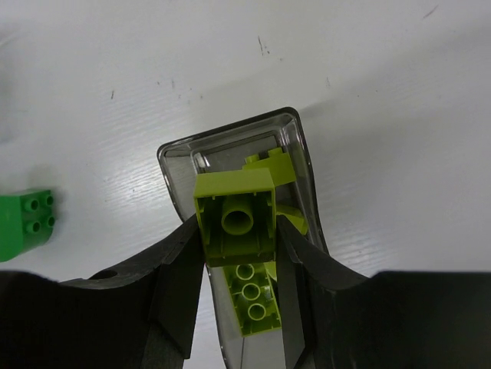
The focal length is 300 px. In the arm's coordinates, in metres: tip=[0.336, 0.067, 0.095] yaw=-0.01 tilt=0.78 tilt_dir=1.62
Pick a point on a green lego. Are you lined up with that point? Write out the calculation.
Green lego: pixel (26, 211)
Where the gripper would land if lowered straight down: (240, 221)
Gap right in the image ≈ -0.156 m
Gap up in the image ≈ -0.008 m, ignoring height (the point only appears above the landing spot because of the viewpoint)
Image right, in the arm's axes = (cos(yaw), sin(yaw)) = (cos(-0.01), sin(-0.01)) = (1.000, -0.010)
Image up, in the arm's axes = (-sin(yaw), cos(yaw)) = (0.010, 1.000)
Move = gap right × image right + gap up × image up = -0.156 × (1.000, -0.010) + (-0.008) × (0.010, 1.000) = (-0.156, -0.006) m
New position = tip + move = (0.336, 0.067) + (-0.156, -0.006) = (0.180, 0.061) m
Length of the move = √((-0.156)² + (-0.006)²) = 0.156 m
Lined up (within 0.02 m)? 0.156 ≥ 0.02, so no
